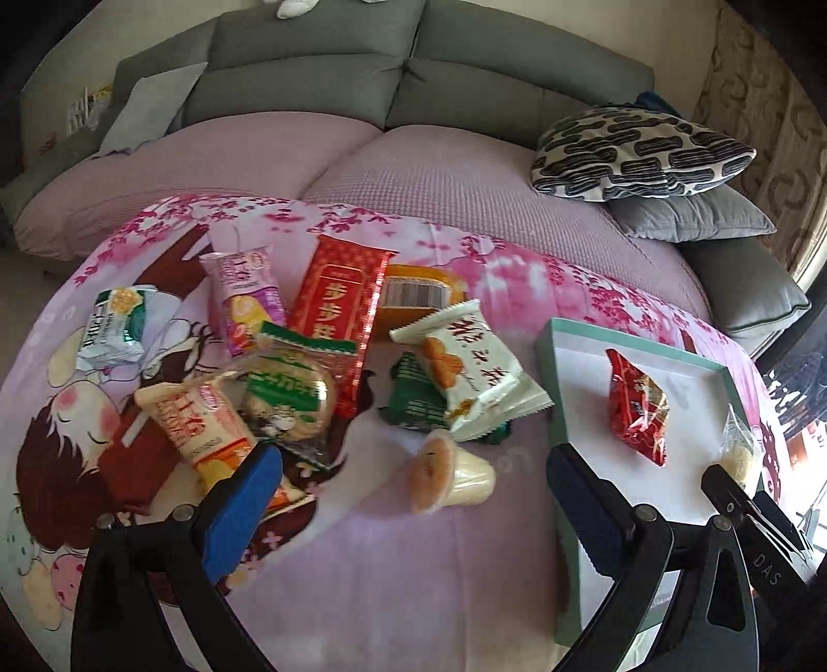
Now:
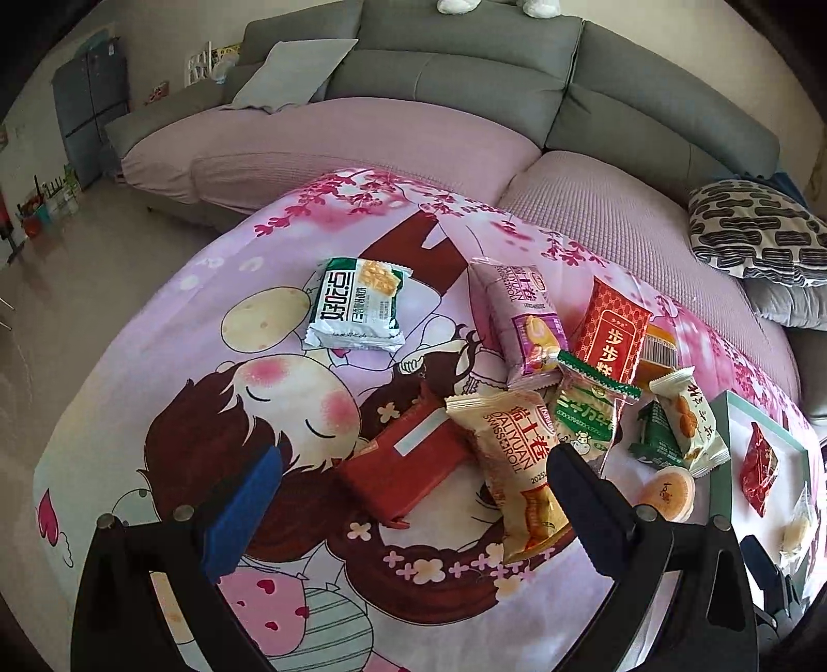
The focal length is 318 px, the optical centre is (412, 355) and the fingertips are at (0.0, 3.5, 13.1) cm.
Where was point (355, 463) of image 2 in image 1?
[102, 460]
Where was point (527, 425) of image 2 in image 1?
[184, 403]
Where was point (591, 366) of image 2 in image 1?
[301, 330]
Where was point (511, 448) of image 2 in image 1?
[169, 427]
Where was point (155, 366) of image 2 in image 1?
[18, 410]
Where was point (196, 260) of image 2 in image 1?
[39, 319]
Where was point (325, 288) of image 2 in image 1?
[90, 320]
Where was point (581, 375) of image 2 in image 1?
[279, 342]
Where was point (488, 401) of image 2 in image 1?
[163, 388]
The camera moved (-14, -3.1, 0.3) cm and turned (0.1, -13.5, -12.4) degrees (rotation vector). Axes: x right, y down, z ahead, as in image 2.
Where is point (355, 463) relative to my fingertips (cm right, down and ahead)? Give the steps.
Same point in image 1: (102, 460)
Lens distortion: too large to triangulate
Estimated depth ≈ 15.5 cm
Right of the camera ≈ -2.9 cm
Down from the camera ≈ 5.5 cm
From the fingertips = (right, down, depth) - fingertips = (-2.9, 5.5, 15.5) - (0.0, 3.5, 13.1) = (-2.9, 2.0, 2.4) cm
Between the fingers? no
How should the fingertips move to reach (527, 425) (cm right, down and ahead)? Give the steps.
Same point in image 1: (184, 403)
Lens distortion: too large to triangulate
Estimated depth ≈ 14.6 cm
Right of the camera ≈ 5.7 cm
Down from the camera ≈ 3.4 cm
From the fingertips = (right, down, depth) - fingertips = (5.7, 3.4, 14.6) - (0.0, 3.5, 13.1) = (5.7, -0.1, 1.5) cm
Between the fingers? no
